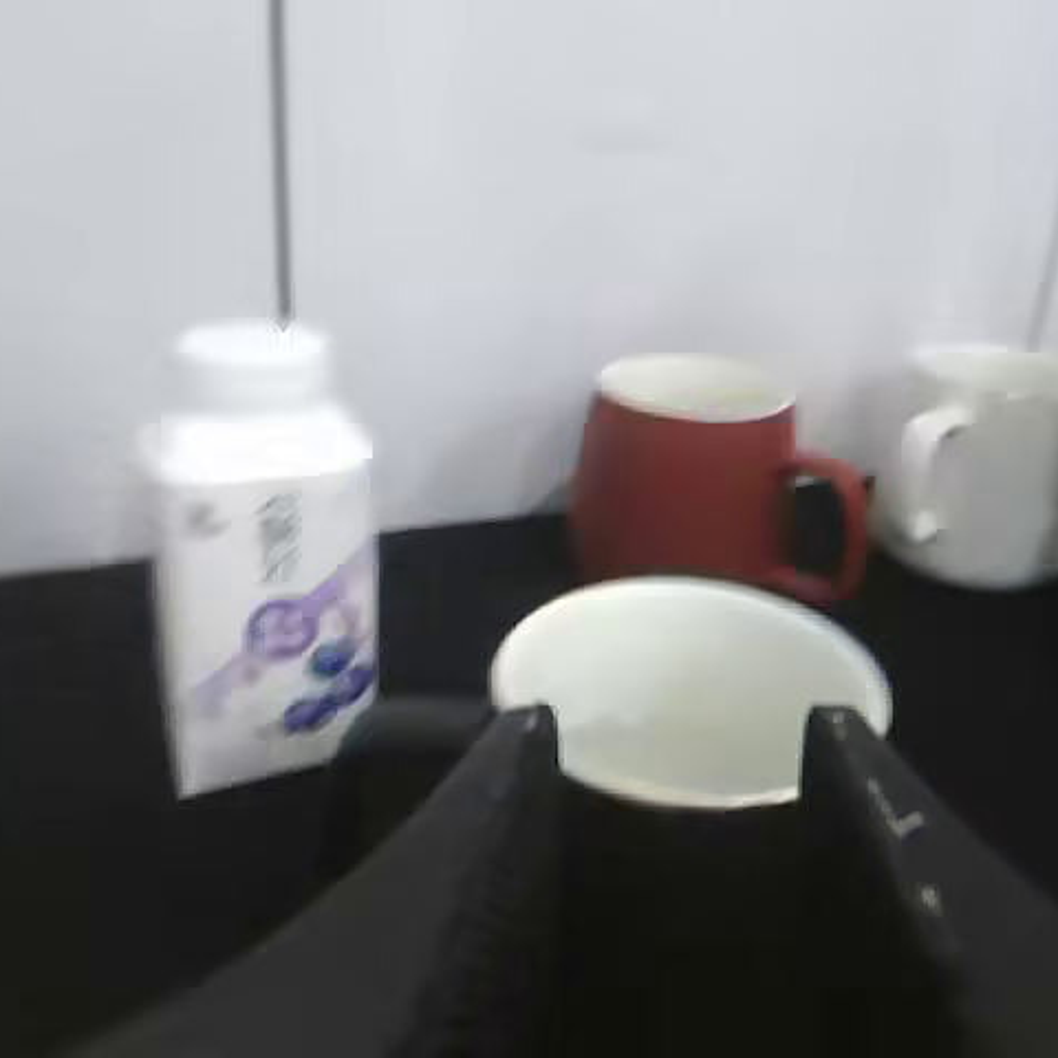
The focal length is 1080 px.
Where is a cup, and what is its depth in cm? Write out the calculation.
Pixel: (691, 461)
Endpoints: (581, 460), (862, 490)
Size in the image = √((862 - 581)² + (490 - 460)²) = 283 px
Actual size ≈ 11.0 cm
Distance from the camera = focal length · actual size / size in the image = 1080 · 11.0 / 283 = 42.0 cm
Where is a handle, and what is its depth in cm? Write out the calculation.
Pixel: (942, 424)
Endpoints: (908, 539), (943, 407)
Size in the image = √((943 - 908)² + (539 - 407)²) = 137 px
Actual size ≈ 5.9 cm
Distance from the camera = focal length · actual size / size in the image = 1080 · 5.9 / 137 = 46.5 cm
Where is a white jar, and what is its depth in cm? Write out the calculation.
Pixel: (261, 463)
Endpoints: (250, 323), (280, 772)
Size in the image = √((280 - 250)² + (772 - 323)²) = 450 px
Actual size ≈ 12.9 cm
Distance from the camera = focal length · actual size / size in the image = 1080 · 12.9 / 450 = 31.0 cm
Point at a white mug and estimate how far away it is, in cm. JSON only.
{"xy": [979, 494], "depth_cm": 45.8}
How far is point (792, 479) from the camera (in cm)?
42.8
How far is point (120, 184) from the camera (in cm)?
38.7
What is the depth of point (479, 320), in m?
0.460
